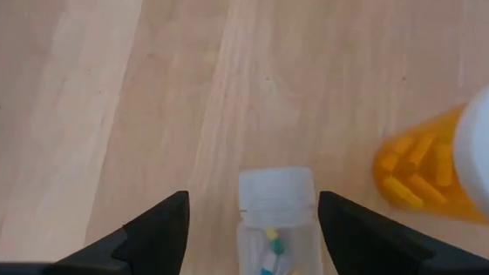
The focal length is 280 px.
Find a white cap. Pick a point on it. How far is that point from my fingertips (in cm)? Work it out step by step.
Where the fingertips would meet: at (253, 206), depth ≈ 11.0 cm
White cap: at (479, 133), depth ≈ 6.6 cm
Forward = object depth - fingertip depth = 6.6 - 11.0 = -4.4 cm
Right of the fingertips ≈ 5.0 cm
Down from the fingertips ≈ -2.5 cm
Distance = sqrt(forward^2 + right^2 + down^2) = sqrt((-4.4)^2 + 5.0^2 + (-2.5)^2) = 7.1 cm
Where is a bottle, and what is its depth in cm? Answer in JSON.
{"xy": [278, 231], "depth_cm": 12.8}
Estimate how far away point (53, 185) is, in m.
0.142
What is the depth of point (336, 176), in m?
0.130
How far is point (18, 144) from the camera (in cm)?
14.6
